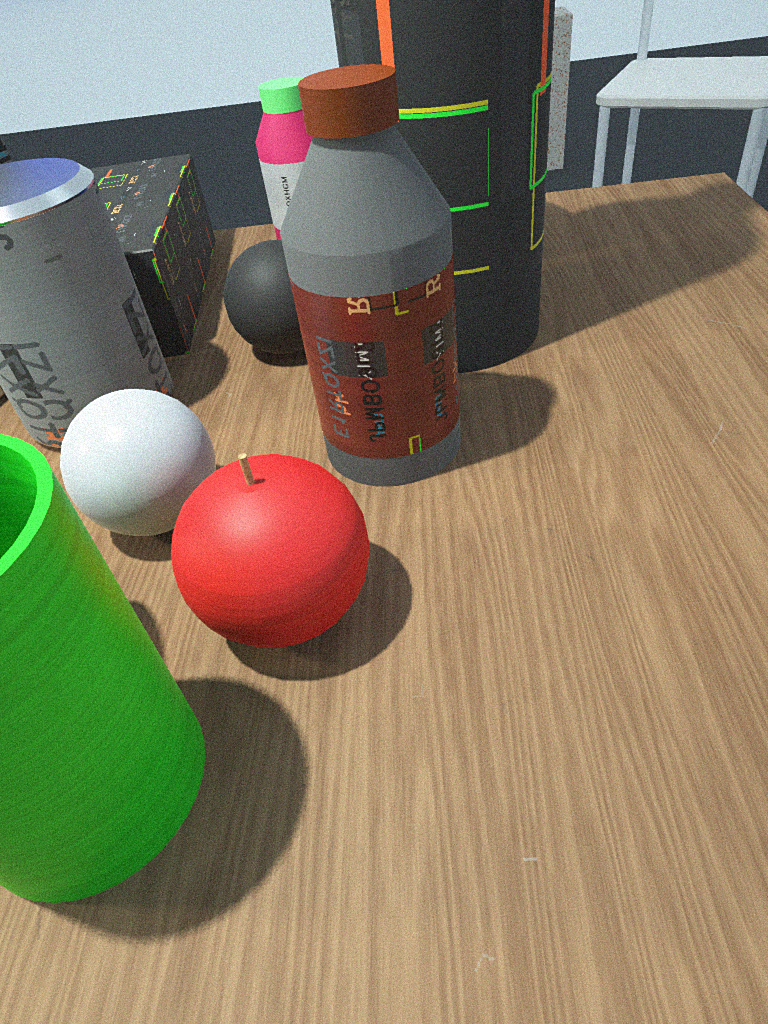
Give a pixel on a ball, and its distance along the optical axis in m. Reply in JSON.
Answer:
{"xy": [135, 460], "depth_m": 0.237}

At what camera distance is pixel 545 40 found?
0.260m

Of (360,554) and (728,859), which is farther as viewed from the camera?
(360,554)

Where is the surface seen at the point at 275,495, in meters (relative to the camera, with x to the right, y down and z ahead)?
(-0.032, -0.005, 0.197)

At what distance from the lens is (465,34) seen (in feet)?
0.792

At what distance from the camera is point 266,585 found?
0.191m

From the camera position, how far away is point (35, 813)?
0.147 metres

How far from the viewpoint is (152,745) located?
16.9 cm

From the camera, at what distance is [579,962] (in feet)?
0.507

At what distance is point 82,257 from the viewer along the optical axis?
275 mm

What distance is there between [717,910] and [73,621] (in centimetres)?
15.9

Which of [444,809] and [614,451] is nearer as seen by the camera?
[444,809]

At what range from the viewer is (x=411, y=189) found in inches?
8.48

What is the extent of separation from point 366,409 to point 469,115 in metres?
0.120

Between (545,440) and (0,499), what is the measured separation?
0.683ft

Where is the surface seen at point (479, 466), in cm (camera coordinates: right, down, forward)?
(4.0, -1.9, 28.4)

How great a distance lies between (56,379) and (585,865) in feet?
0.893

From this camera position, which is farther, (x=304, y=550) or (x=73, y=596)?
(x=304, y=550)

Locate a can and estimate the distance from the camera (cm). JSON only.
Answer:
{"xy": [66, 300], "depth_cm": 27.7}
